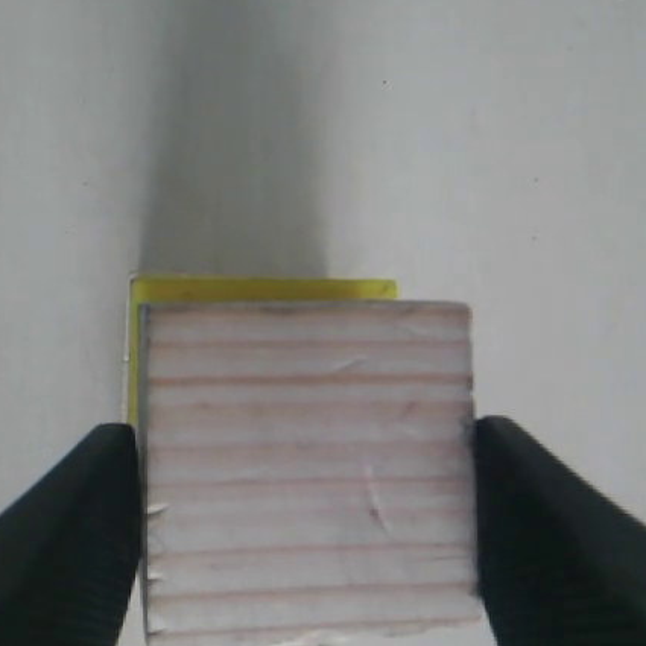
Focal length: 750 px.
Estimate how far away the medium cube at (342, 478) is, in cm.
11.0
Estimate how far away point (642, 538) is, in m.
0.08
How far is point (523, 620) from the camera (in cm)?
9.7
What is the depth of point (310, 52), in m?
0.33
